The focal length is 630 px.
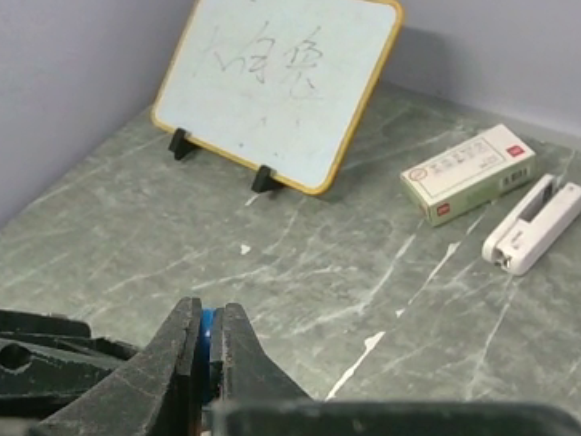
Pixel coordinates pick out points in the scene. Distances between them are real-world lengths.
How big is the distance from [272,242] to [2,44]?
1.359ft

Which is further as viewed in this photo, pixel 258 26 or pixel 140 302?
pixel 258 26

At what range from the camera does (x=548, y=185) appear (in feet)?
1.93

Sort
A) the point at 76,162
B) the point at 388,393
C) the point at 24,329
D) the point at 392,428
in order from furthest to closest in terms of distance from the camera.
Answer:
1. the point at 76,162
2. the point at 388,393
3. the point at 24,329
4. the point at 392,428

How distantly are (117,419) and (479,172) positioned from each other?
0.57 m

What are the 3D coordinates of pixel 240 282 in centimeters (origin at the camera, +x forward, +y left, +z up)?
(63.3, 5.1, -6.6)

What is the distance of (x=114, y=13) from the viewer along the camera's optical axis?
83.9 centimetres

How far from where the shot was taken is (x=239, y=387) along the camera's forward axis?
3.48 inches

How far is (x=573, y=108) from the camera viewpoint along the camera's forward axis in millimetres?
660

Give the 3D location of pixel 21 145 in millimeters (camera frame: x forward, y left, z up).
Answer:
(801, 353, 96)

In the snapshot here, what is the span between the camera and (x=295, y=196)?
0.70m

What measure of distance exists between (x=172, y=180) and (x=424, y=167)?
311 mm

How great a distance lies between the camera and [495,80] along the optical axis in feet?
2.30

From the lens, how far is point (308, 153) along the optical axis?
2.195ft

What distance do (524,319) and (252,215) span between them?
298 mm

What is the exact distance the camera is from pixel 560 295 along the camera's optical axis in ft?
1.77

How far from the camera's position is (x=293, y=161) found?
678 mm

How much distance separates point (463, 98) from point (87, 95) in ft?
1.61

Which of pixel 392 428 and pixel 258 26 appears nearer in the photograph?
pixel 392 428

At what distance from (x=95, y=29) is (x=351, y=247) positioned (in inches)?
18.44

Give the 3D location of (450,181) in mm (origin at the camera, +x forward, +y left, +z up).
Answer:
(607, -149, 33)

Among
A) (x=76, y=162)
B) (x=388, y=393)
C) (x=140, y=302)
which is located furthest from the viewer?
(x=76, y=162)

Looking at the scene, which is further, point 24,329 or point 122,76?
point 122,76
